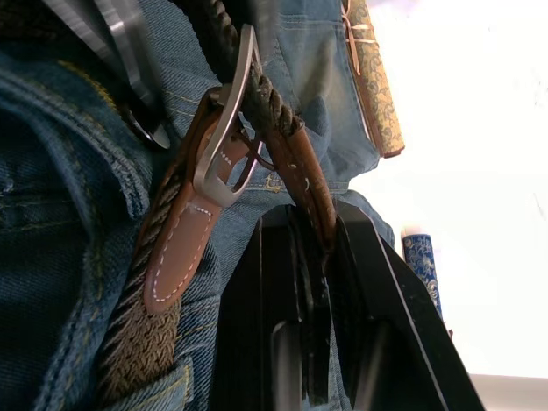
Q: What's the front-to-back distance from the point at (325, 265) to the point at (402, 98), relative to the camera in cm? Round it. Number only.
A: 50
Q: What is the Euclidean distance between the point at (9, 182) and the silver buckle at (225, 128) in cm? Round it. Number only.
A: 6
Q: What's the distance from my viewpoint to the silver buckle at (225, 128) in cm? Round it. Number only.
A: 7
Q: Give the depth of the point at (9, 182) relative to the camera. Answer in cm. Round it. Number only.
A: 9
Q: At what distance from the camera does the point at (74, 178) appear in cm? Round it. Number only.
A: 9
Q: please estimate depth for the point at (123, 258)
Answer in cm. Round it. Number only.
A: 9
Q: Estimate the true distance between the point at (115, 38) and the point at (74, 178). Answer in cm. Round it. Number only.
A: 4
